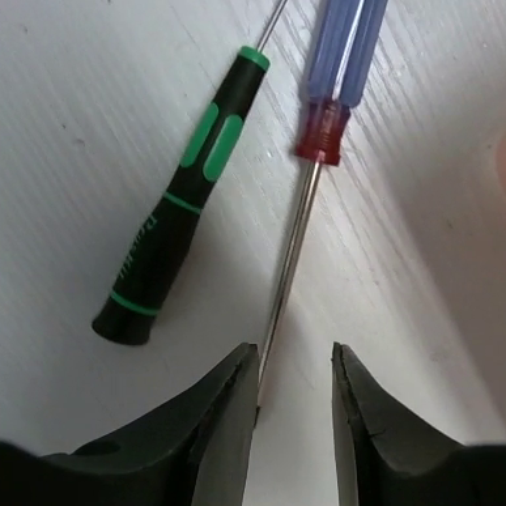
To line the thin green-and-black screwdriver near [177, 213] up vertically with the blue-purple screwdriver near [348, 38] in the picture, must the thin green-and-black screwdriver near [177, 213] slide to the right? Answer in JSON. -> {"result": "yes"}
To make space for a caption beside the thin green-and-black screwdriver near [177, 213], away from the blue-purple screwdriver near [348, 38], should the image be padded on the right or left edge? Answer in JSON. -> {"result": "left"}
